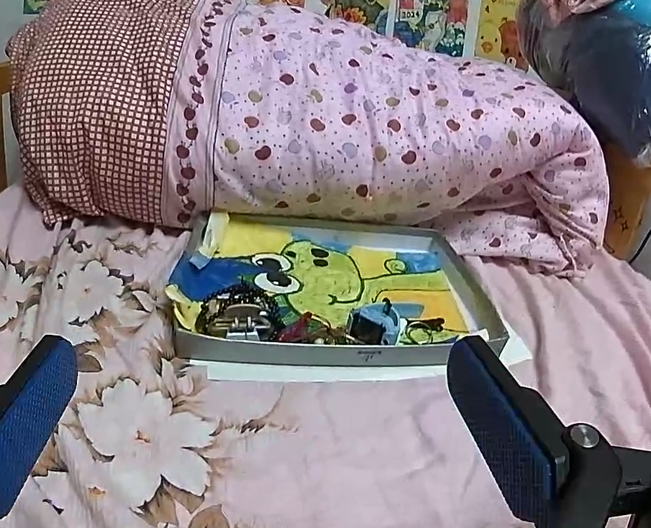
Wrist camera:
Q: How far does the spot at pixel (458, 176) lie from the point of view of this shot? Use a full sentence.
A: The distance between the lens and the spot at pixel (458, 176) is 57.1 centimetres.
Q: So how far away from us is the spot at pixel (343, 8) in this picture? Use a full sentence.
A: The camera sees the spot at pixel (343, 8) at a depth of 111.7 centimetres.
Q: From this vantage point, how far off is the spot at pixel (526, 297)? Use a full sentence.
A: The camera is separated from the spot at pixel (526, 297) by 57.3 centimetres.
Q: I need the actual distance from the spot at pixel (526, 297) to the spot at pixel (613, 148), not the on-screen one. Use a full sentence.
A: The spot at pixel (526, 297) and the spot at pixel (613, 148) are 35.7 centimetres apart.
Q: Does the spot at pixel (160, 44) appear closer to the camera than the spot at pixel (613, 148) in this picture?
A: yes
